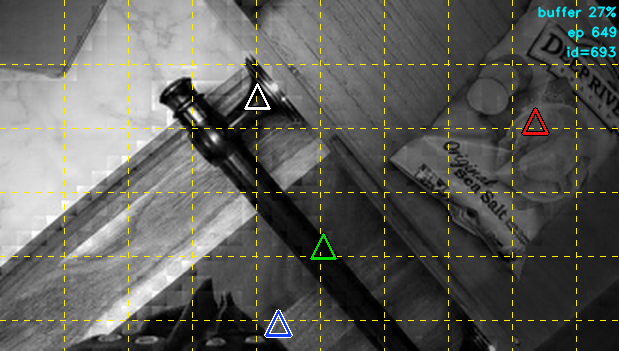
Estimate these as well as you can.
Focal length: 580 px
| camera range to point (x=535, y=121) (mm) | 377 |
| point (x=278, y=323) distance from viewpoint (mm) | 448 |
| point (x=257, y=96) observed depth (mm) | 359 |
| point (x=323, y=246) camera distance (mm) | 379 |
